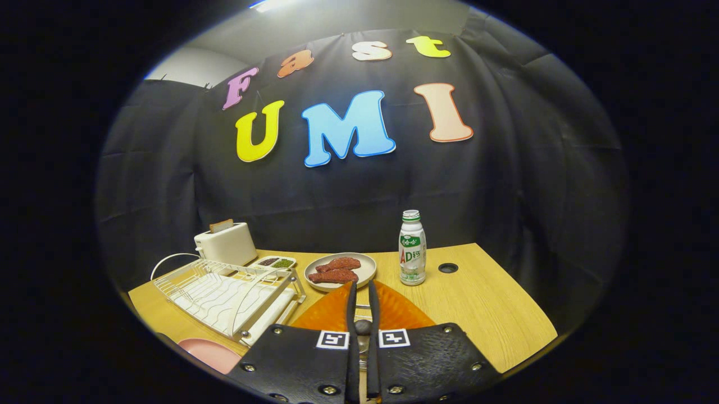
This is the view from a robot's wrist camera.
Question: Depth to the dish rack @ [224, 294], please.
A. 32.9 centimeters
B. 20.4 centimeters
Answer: A

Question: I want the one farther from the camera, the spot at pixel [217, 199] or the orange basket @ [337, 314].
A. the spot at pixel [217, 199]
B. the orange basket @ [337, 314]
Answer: A

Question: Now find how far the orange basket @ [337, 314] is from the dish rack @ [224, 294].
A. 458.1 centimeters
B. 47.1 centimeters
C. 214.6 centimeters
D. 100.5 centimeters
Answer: B

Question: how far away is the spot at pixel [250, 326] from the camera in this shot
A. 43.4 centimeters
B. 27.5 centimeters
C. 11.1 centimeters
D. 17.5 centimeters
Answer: D

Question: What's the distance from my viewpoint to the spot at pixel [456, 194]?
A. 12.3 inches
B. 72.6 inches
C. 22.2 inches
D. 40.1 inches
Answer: C

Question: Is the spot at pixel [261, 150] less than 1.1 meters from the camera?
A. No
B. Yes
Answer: B

